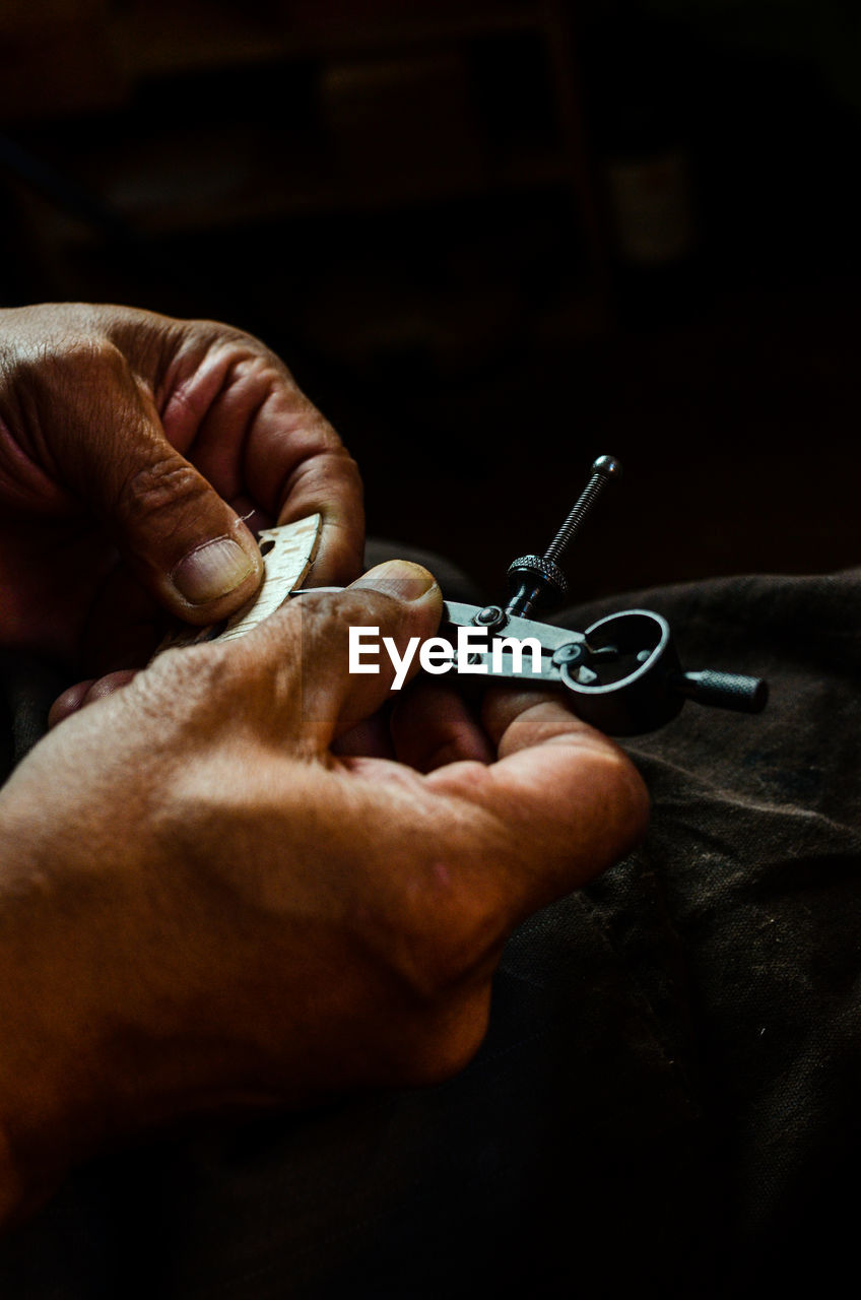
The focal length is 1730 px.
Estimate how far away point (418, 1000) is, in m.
0.328
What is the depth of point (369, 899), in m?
0.322
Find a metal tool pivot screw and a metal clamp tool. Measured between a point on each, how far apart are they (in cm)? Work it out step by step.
Metal tool pivot screw: pixel (544, 567), depth: about 38.3 cm
Metal clamp tool: pixel (601, 654), depth: about 36.7 cm
Difference in the image plane: about 2.2 cm
Depth difference = 38.3 - 36.7 = 1.6 cm
Distance = sqrt(difference in the image plane^2 + depth difference^2) = sqrt(2.2^2 + 1.6^2) = 2.7 cm
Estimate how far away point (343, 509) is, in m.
0.428
